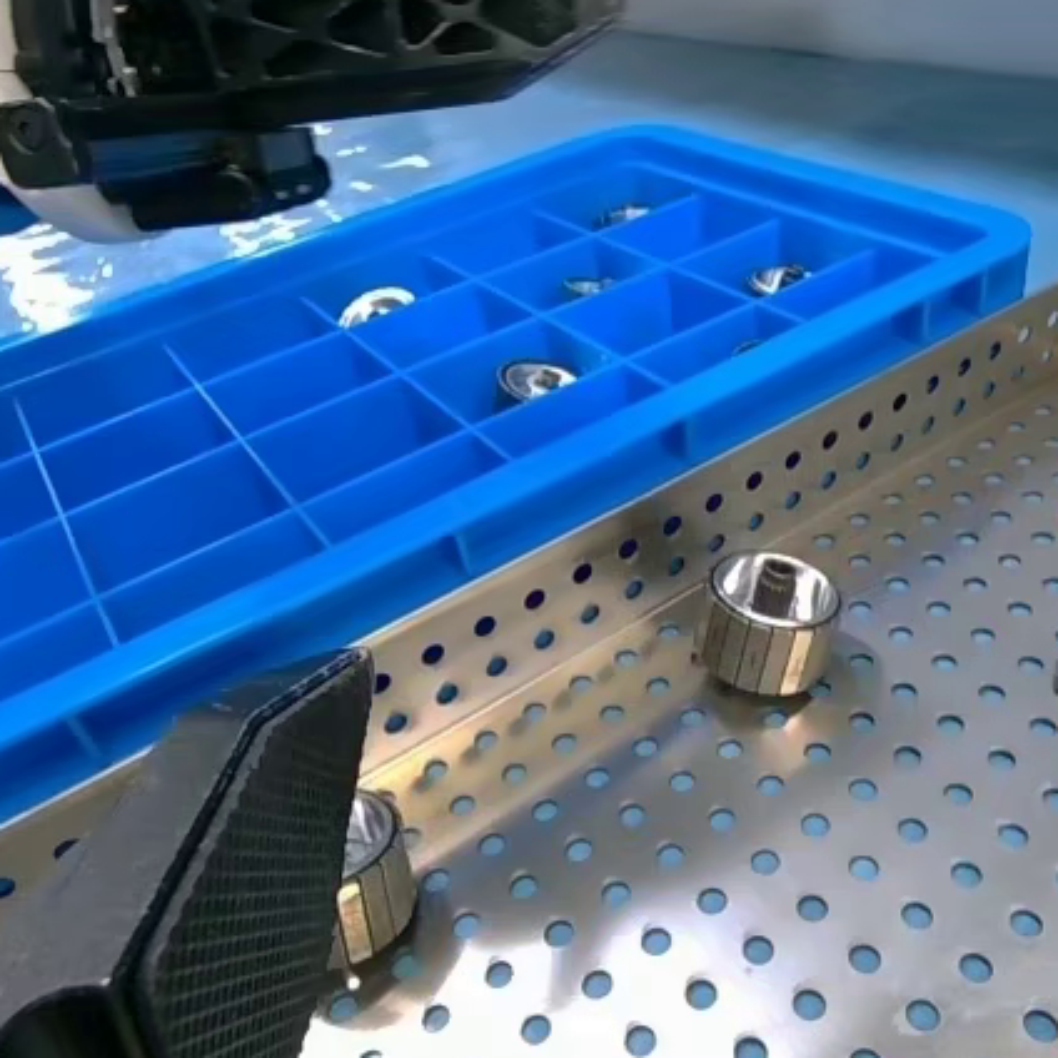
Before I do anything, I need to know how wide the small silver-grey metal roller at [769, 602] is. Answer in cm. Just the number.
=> 3.1
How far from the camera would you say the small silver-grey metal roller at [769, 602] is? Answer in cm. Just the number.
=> 25.3
